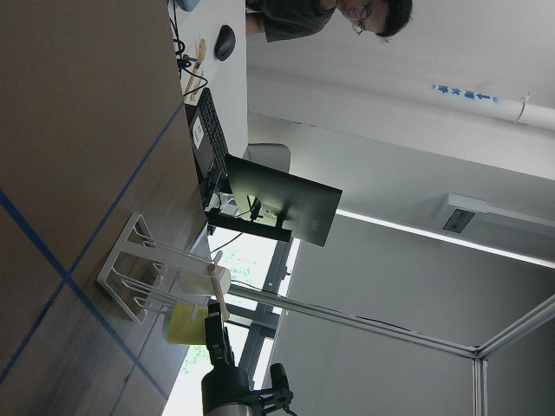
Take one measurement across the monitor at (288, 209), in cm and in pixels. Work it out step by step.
True size ≈ 31.2 cm
Edge pixels: (231, 192), (331, 223)
Size in the image = √((331 − 231)² + (223 − 192)²) = 105 px
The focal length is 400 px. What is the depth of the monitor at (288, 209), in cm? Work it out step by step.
Distance = focal length × true size ÷ size in the image = 400 × 31.2 ÷ 105 = 118.9 cm
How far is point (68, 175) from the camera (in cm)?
49.9
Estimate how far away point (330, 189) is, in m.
1.007
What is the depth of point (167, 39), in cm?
66.3
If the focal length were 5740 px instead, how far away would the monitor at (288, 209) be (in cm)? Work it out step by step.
Distance = focal length × true size ÷ size in the image = 5740 × 31.2 ÷ 105 = 1705.6 cm
